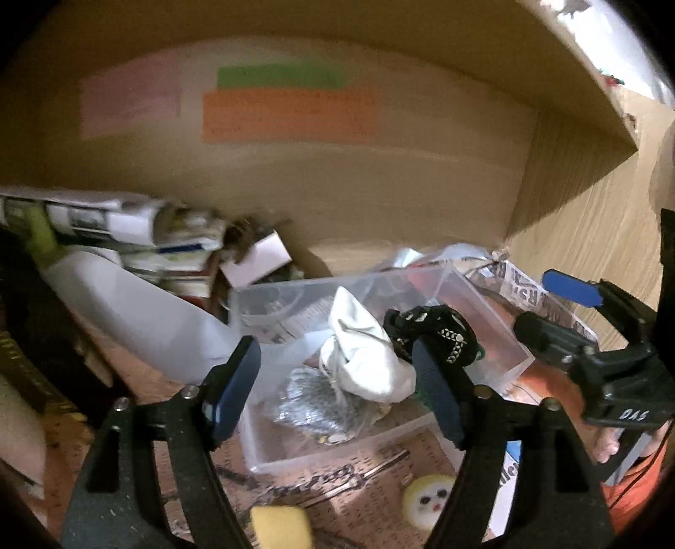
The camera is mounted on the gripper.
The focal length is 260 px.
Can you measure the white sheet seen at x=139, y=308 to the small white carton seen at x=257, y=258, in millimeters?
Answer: 132 millimeters
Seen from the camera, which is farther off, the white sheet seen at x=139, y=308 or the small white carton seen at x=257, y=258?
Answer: the small white carton
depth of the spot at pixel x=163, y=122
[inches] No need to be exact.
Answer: 8 inches
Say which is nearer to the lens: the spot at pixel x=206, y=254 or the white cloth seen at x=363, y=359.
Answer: the white cloth seen at x=363, y=359
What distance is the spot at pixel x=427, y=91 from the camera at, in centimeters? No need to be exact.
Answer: 26 centimeters
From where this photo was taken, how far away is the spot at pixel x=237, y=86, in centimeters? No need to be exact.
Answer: 21 centimeters
